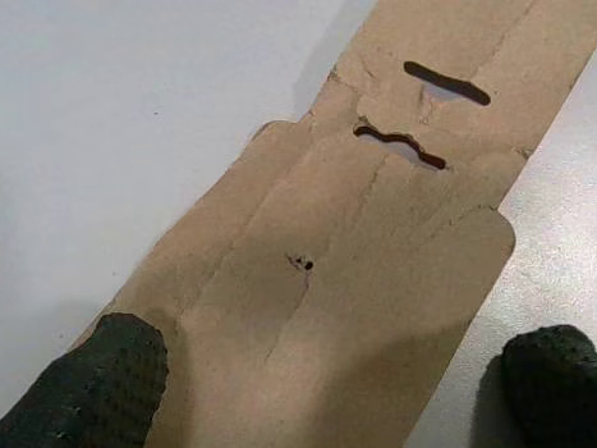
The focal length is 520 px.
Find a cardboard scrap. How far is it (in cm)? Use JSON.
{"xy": [315, 293], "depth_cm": 10.7}
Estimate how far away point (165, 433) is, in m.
0.100
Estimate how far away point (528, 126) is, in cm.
11.8
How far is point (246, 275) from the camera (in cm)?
11.0
